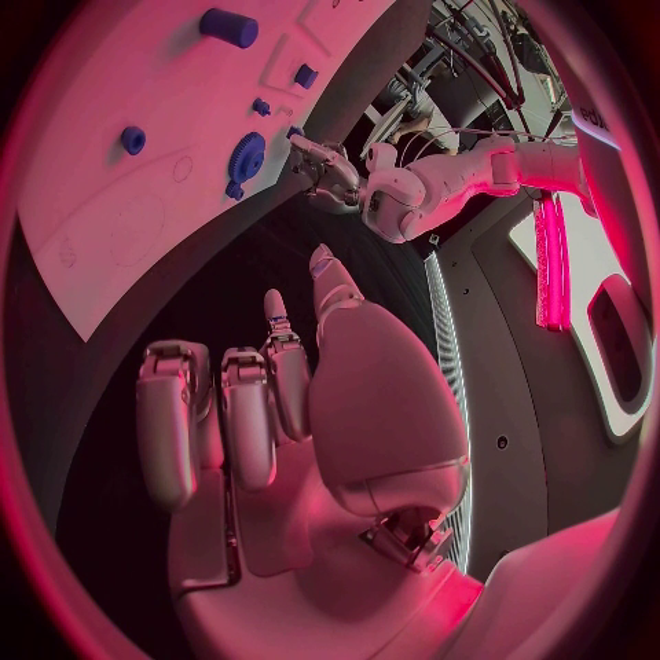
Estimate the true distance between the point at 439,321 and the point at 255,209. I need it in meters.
around 2.10 metres

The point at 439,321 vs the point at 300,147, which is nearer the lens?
the point at 300,147

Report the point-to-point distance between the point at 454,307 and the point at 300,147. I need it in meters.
around 2.15 metres

